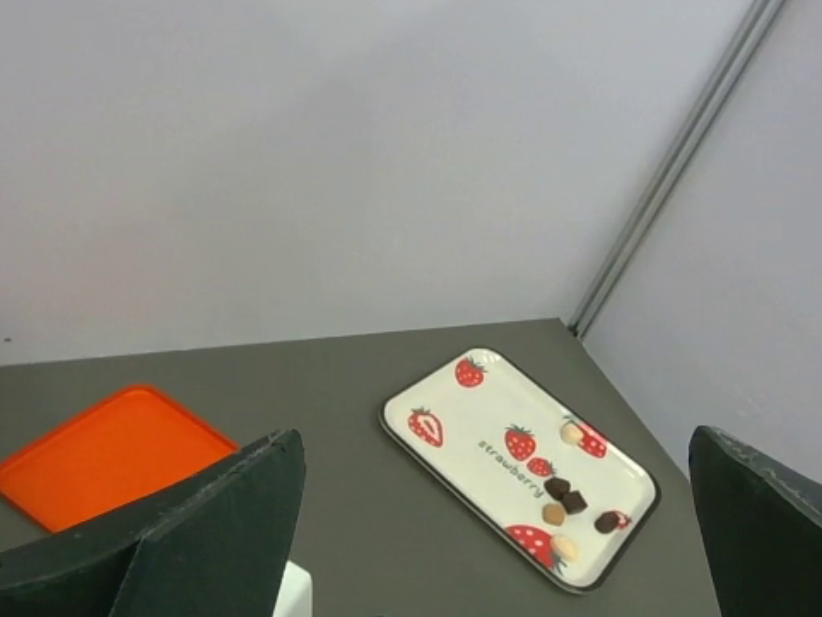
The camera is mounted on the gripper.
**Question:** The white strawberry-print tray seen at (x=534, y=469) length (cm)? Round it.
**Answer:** roughly 35 cm

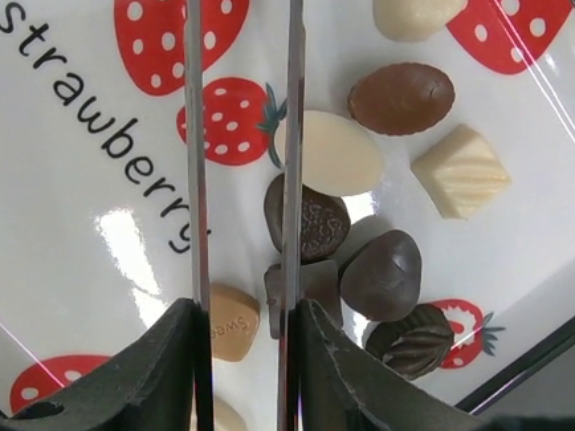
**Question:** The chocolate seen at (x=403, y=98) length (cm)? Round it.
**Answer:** roughly 4 cm

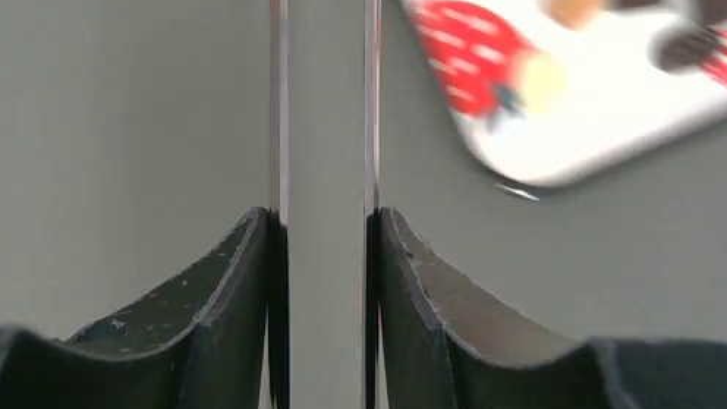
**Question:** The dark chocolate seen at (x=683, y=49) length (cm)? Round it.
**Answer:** roughly 4 cm

